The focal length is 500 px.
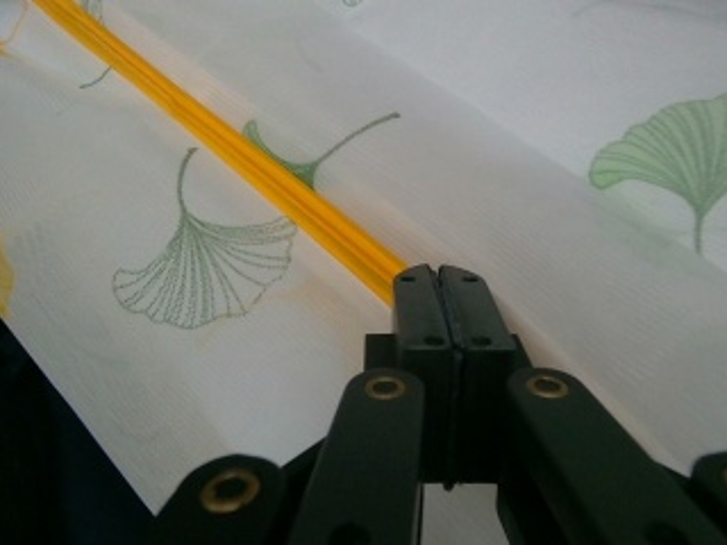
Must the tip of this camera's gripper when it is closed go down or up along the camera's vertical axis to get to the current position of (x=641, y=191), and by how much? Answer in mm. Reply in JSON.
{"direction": "up", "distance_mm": 29}

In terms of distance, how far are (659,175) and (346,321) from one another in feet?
0.321

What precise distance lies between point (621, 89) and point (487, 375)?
12.2 cm

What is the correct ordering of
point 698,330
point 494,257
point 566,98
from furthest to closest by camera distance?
point 566,98, point 494,257, point 698,330

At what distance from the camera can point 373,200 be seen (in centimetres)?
15.2

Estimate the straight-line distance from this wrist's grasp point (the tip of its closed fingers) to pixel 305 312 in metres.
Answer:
0.032

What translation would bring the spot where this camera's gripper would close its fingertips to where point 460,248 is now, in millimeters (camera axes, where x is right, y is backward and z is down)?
(9, -14, -13)

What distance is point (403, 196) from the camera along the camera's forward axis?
0.146 m

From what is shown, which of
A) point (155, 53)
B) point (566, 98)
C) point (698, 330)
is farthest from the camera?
point (155, 53)

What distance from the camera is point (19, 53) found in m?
0.223

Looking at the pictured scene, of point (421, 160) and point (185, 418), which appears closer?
point (185, 418)

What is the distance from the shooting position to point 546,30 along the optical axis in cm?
16.7

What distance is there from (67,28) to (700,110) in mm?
249

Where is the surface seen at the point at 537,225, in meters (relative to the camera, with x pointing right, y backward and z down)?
(0.044, -0.122, -0.012)

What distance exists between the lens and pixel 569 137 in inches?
5.83

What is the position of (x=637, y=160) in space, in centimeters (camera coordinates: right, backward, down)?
(8.0, -13.9, -3.3)

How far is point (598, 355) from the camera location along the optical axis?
0.323 feet

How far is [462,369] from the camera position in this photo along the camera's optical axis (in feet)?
0.250

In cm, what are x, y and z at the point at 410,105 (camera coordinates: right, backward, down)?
(1.6, -16.6, -5.6)

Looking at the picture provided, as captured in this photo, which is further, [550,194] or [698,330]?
[550,194]

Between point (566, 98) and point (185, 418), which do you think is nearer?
point (185, 418)

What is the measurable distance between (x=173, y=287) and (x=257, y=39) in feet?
0.354

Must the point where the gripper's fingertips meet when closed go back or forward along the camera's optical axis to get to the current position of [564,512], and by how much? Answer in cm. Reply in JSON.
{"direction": "back", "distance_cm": 6.1}

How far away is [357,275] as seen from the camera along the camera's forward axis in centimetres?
12.7

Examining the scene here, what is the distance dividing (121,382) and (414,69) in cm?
13.4

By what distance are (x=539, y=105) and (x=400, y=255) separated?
73 millimetres

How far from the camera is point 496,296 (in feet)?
0.380
